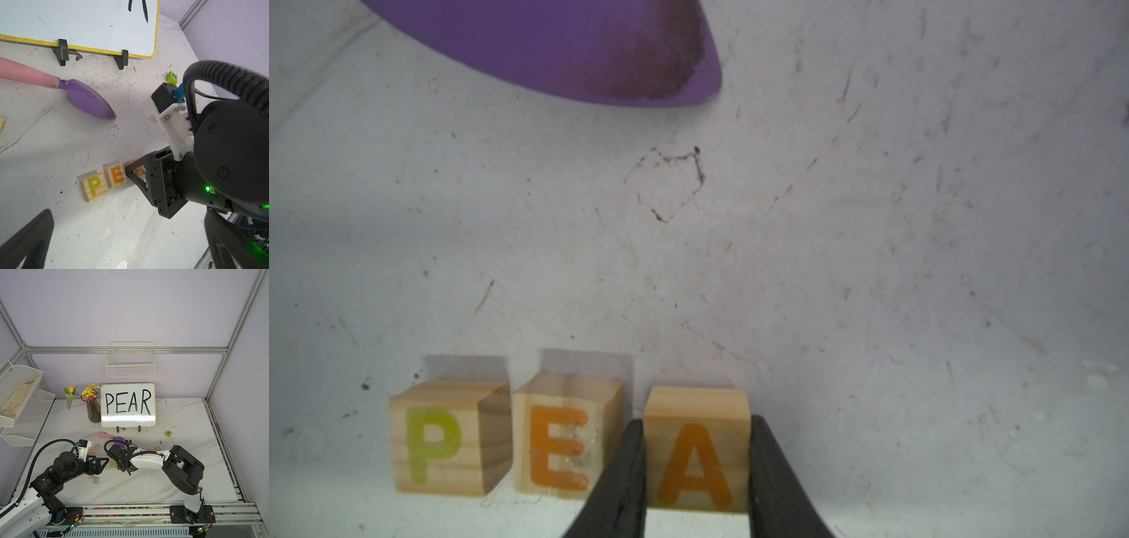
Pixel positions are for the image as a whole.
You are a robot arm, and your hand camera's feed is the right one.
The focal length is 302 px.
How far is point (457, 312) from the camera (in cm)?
10.6
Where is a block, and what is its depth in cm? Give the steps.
Pixel: (694, 446)
Edges: (646, 446), (748, 451)
Apparent size = sqrt((748 - 646)**2 + (451 - 446)**2) = 102 px
Real size ~ 2.9 cm
Depth = focal length * real size / apparent size = 302 * 2.9 / 102 = 8.6 cm
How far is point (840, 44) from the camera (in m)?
0.09
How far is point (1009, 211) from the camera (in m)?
0.09
